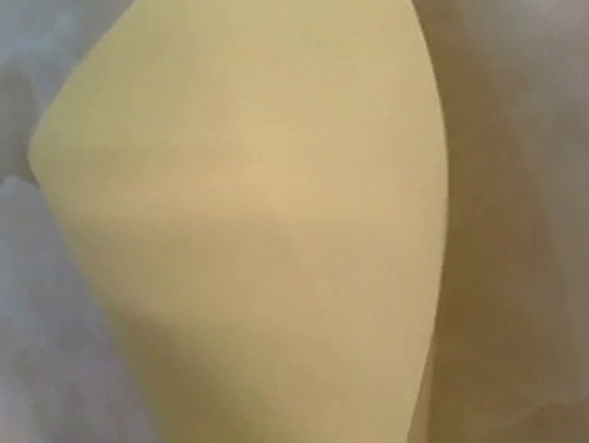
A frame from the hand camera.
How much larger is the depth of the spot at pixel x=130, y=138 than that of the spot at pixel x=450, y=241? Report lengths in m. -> Approx. 0.044 metres.
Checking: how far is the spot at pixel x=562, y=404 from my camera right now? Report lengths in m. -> Approx. 0.105 metres.
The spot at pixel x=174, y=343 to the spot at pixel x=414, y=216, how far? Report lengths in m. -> Approx. 0.060 metres.
